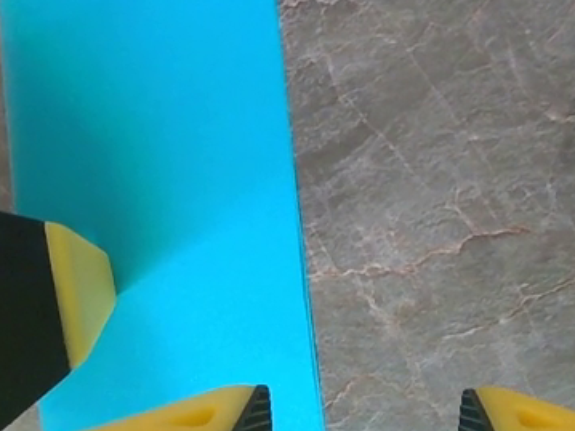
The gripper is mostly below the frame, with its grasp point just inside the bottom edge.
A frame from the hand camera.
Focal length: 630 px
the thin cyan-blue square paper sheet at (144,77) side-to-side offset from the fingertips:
Left: 6.3 centimetres.
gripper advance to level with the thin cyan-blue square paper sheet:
10.5 centimetres.
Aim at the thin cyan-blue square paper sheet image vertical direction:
Up.
